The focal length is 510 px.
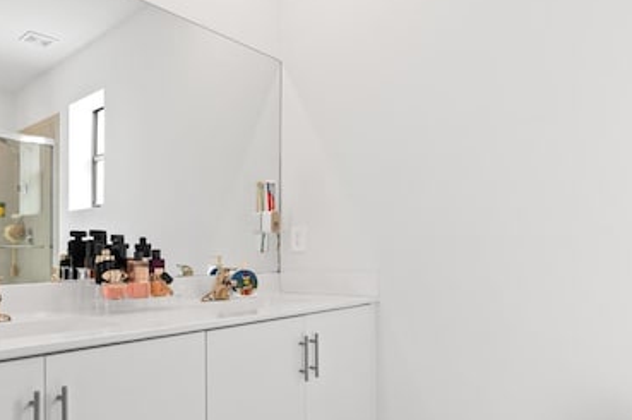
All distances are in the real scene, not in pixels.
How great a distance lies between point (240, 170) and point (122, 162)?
24.6 inches

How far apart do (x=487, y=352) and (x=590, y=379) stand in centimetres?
29

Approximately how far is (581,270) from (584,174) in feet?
0.94

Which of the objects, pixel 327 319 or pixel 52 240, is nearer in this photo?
pixel 52 240

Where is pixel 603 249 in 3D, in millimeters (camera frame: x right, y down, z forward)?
(820, 119, 1609)

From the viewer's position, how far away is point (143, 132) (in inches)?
71.1

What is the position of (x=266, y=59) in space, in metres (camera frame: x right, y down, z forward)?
(-0.25, -0.70, 2.38)

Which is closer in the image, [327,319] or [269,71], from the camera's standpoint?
[327,319]

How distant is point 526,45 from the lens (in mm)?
1774

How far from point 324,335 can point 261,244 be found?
0.67 m

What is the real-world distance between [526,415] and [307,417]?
0.69m

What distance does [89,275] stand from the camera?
4.93 ft

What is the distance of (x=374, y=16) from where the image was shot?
7.01ft

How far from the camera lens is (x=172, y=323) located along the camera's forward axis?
4.05 ft

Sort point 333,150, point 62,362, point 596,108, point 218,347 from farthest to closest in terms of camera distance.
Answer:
point 333,150 > point 596,108 > point 218,347 > point 62,362

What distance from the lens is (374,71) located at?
6.94ft

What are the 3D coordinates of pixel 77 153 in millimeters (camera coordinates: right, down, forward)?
(-777, -184, 1559)

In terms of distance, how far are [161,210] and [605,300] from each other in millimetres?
1460

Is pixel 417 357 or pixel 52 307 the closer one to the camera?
pixel 52 307

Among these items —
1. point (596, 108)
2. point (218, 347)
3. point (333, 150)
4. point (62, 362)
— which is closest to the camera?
point (62, 362)

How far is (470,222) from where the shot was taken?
6.04 ft

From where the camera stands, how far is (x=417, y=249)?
76.7 inches

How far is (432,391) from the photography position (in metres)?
1.88
